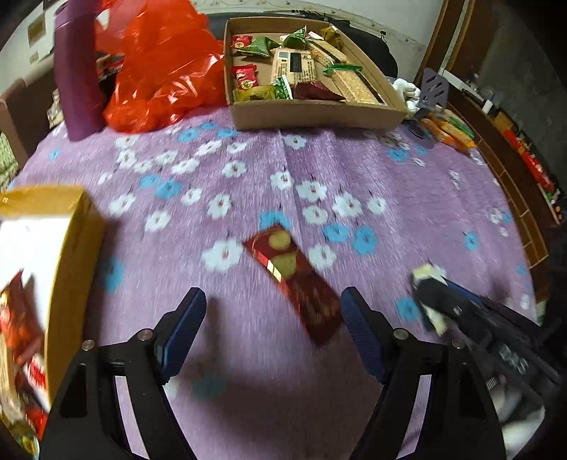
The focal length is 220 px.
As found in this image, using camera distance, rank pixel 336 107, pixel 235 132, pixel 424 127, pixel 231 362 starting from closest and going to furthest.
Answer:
pixel 231 362, pixel 336 107, pixel 235 132, pixel 424 127

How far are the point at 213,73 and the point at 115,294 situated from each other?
0.242 m

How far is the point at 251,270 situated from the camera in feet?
0.464

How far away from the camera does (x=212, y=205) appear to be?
6.38 inches

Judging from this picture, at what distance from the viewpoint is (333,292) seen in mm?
136

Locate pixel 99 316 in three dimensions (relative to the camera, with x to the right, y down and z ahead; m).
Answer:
(-0.120, 0.058, 0.107)

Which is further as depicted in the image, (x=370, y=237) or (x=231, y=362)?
(x=370, y=237)

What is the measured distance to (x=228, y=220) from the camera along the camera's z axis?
158mm

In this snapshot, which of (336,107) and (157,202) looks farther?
(336,107)

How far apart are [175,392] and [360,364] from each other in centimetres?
11.8

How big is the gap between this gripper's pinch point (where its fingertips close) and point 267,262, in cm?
1.7

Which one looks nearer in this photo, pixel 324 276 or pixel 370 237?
pixel 324 276

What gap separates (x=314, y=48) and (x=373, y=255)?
1.046ft

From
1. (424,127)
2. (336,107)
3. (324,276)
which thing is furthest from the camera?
(424,127)

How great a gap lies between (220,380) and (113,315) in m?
0.082

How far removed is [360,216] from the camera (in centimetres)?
17.5

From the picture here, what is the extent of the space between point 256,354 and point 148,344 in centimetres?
6.9

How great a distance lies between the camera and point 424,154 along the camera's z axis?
0.250 meters

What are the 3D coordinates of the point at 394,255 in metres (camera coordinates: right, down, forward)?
(0.101, 0.019, 0.161)

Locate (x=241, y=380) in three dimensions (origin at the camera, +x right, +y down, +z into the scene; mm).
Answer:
(-18, 87, 105)

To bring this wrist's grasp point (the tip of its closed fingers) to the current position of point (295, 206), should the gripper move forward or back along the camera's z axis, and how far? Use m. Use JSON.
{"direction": "forward", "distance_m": 0.039}

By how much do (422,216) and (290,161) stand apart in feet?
0.483

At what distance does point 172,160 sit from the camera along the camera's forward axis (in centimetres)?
18.2

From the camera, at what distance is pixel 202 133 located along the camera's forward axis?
0.203 meters

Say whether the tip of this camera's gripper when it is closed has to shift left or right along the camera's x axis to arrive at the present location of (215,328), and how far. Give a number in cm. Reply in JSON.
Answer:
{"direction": "left", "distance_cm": 3.4}

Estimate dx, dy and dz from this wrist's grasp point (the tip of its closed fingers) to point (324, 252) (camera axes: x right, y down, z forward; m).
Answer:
(0.038, -0.020, 0.024)

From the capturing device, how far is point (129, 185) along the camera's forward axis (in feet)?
0.536
